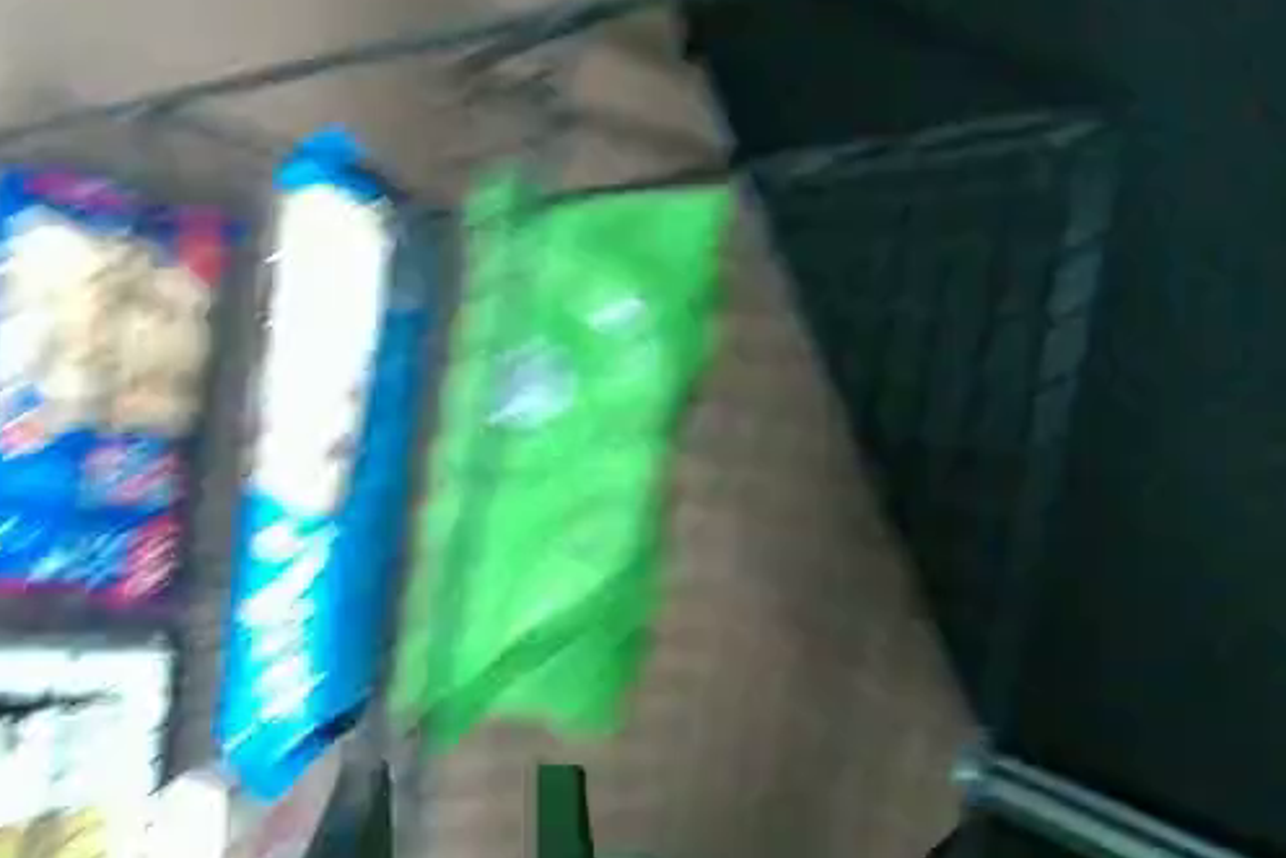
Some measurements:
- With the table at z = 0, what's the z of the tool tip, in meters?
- 0.424 meters.
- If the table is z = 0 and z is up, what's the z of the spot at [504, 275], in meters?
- 0.380 meters.
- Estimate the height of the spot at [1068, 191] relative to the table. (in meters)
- 0.219 meters.
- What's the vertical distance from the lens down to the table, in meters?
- 0.555 meters.
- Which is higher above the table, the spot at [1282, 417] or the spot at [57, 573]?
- The spot at [1282, 417].
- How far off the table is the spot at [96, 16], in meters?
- 0.000 meters.
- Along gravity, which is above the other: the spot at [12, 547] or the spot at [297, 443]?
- The spot at [297, 443].
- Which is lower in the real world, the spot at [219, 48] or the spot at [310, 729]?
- The spot at [219, 48].
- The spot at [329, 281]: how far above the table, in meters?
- 0.206 meters.
